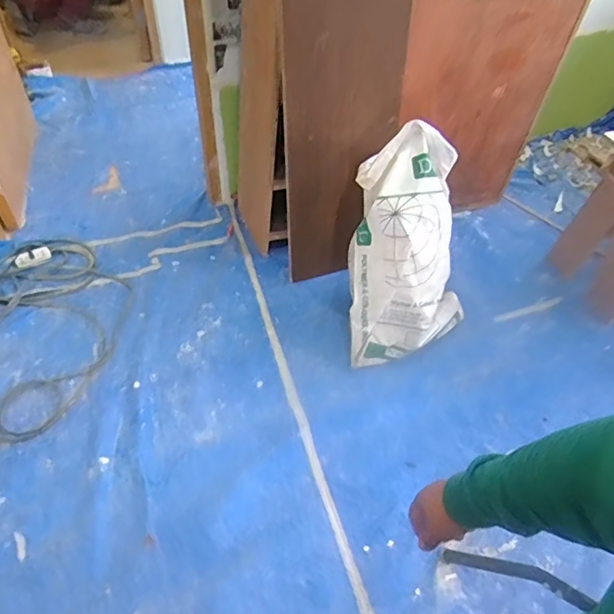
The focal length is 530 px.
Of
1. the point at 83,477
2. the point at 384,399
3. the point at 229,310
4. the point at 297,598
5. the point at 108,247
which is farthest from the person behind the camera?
the point at 108,247

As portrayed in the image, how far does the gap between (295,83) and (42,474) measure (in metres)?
1.309

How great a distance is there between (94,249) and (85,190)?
1.361 ft

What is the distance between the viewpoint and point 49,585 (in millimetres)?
1294

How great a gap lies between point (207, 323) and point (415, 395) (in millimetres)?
729

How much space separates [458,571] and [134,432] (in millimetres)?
965

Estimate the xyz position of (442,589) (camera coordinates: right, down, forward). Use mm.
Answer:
(333, 694, 1310)

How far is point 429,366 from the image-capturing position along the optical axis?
175.9 centimetres

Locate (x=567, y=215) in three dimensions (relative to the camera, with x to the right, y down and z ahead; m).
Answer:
(1.123, -0.395, 2.304)

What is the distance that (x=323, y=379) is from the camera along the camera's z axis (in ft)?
5.611

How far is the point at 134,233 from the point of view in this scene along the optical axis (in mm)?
2082

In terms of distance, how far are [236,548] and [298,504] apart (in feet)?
0.647

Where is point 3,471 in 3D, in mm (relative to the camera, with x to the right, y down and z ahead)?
(-841, 455, 1479)

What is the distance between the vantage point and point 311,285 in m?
1.924

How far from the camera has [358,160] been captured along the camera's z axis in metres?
1.733

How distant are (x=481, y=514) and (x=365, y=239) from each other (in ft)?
3.794

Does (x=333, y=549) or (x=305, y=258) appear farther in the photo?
(x=305, y=258)

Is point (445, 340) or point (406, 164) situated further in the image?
point (445, 340)

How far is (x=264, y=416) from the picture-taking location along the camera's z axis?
1.625 metres

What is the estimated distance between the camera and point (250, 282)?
1963 millimetres

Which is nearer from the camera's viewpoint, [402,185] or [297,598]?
[297,598]

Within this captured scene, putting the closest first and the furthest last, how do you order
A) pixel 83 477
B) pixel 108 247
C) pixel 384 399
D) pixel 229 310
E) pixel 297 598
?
pixel 297 598
pixel 83 477
pixel 384 399
pixel 229 310
pixel 108 247

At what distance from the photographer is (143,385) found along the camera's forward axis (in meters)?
1.673
